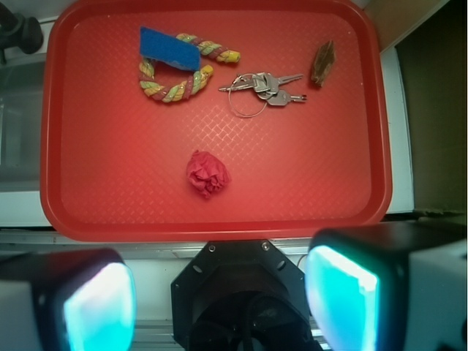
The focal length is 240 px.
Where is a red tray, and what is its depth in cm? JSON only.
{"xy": [66, 212], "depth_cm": 27.9}
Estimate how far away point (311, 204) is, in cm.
28.8
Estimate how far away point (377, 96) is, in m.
0.29
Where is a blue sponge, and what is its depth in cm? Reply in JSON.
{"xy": [170, 48], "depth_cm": 26.0}
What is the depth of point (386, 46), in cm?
28.0
